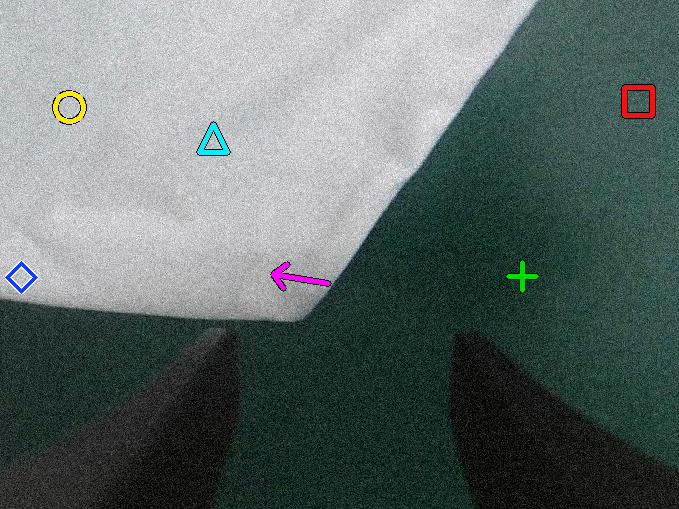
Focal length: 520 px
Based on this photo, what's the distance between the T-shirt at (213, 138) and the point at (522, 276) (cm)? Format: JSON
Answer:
{"result_cm": 11.2}
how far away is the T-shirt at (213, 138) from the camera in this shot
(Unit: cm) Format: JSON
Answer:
{"result_cm": 17.9}
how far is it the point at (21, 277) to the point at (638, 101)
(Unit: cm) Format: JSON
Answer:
{"result_cm": 22.3}
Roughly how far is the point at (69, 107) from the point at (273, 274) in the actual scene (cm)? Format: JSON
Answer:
{"result_cm": 9.4}
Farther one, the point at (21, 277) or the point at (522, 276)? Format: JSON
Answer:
{"result": "point at (21, 277)"}
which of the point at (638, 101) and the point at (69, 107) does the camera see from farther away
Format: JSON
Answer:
{"result": "point at (69, 107)"}
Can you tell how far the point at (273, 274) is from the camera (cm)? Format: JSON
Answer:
{"result_cm": 18.6}
